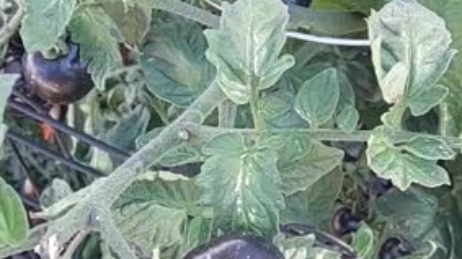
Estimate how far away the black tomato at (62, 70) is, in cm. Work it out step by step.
Opposite edges: (24, 83), (87, 69)
True size ≈ 3.8 cm
Size in pixels = √((87 − 24)² + (83 − 69)²) = 65 px
Focal length ≈ 1210 px
Depth = focal length × true size ÷ size in pixels = 1210 × 3.8 ÷ 65 = 70.7 cm
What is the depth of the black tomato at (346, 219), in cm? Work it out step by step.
Opposite edges: (343, 207), (343, 236)
True size ≈ 2.2 cm
Size in pixels = 236 − 207 = 29 px
Depth = focal length × true size ÷ size in pixels = 1210 × 2.2 ÷ 29 = 91.8 cm
